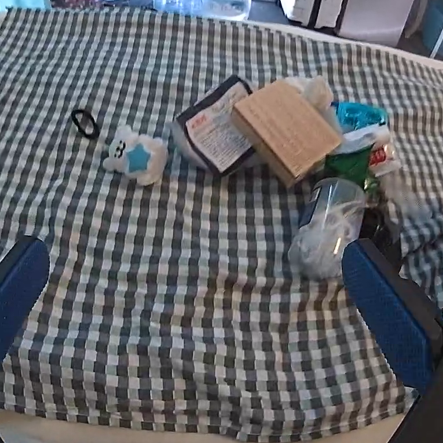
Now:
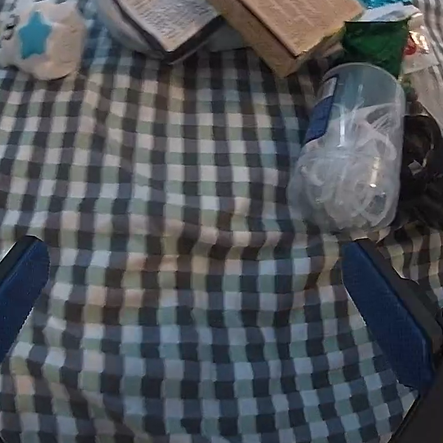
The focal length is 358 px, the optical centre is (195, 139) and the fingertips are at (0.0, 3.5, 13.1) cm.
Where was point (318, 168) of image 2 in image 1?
[306, 242]
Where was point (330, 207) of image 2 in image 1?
[314, 265]
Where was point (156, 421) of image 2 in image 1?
[211, 377]
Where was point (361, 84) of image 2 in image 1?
[334, 192]
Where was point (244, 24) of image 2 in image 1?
[266, 154]
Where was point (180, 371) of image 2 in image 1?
[225, 351]
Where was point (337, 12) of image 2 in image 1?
[323, 147]
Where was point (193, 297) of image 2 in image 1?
[232, 313]
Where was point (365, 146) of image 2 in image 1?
[336, 229]
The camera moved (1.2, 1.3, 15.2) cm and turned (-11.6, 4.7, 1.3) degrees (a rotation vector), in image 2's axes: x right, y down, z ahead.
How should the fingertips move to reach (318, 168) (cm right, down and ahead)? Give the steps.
In image 1: (306, 242)
Lens distortion: too large to triangulate
Depth by eye: about 17.9 cm
Right of the camera: about 6.5 cm
Down from the camera: about 1.6 cm
From the fingertips = (right, down, depth) - fingertips = (6.5, 1.6, 17.9) - (0.0, 3.5, 13.1) = (6.5, -1.9, 4.8) cm
Between the fingers? no
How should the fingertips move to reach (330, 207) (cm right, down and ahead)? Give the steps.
In image 1: (314, 265)
Lens distortion: too large to triangulate
Depth by eye: about 17.9 cm
Right of the camera: about 7.3 cm
Down from the camera: about 3.7 cm
From the fingertips = (right, down, depth) - fingertips = (7.3, 3.7, 17.9) - (0.0, 3.5, 13.1) = (7.3, 0.2, 4.8) cm
Between the fingers? no
